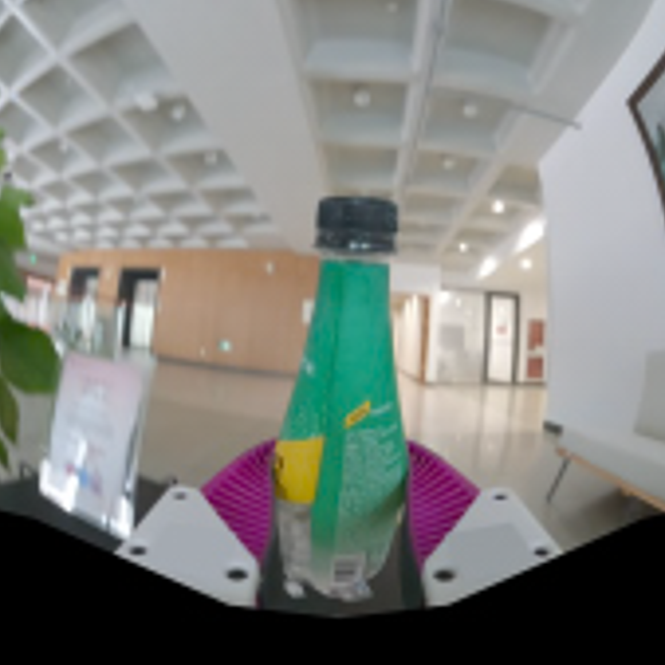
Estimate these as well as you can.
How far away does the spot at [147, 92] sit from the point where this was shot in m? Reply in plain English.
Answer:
Approximately 2.37m.
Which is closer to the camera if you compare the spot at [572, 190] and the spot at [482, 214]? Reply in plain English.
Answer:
The spot at [572, 190] is nearer.
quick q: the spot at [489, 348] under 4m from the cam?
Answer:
no
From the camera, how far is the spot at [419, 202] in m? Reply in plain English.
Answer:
The spot at [419, 202] sits about 5.22m away.
